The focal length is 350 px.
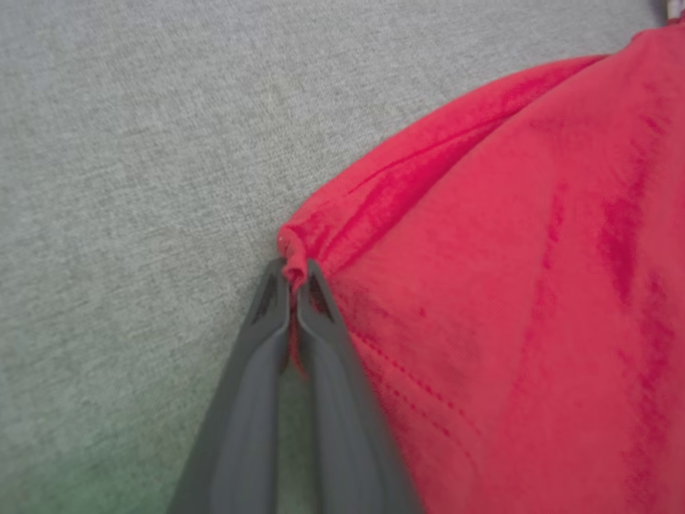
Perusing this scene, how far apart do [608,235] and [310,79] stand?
116mm

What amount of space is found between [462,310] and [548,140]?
7.7 cm

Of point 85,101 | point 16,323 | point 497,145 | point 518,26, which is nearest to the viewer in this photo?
point 16,323

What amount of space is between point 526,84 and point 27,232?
7.02 inches

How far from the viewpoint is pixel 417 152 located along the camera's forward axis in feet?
0.39

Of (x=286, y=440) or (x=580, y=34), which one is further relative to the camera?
(x=580, y=34)

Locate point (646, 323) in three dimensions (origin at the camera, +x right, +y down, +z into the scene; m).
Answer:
(0.096, 0.021, 0.119)

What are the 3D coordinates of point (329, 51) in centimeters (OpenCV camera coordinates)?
(-0.5, -7.5, 12.4)

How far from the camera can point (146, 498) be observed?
0.08 meters

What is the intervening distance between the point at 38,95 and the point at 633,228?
0.20m

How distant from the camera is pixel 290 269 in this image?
9.0 cm

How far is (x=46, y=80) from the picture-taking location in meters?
0.10

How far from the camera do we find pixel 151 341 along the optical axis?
84 millimetres

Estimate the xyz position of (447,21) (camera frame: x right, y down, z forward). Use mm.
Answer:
(43, -97, 144)

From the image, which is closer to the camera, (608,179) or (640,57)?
(608,179)

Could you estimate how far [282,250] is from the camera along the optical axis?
0.10 metres

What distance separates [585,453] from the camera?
0.10m

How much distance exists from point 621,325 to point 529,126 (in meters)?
0.07

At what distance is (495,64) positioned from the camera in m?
0.14

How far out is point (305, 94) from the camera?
11.6cm

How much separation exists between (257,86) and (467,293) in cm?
9.3

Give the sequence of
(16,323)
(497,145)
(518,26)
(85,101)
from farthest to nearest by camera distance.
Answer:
(518,26) > (497,145) > (85,101) > (16,323)

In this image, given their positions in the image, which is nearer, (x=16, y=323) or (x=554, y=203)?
(x=16, y=323)
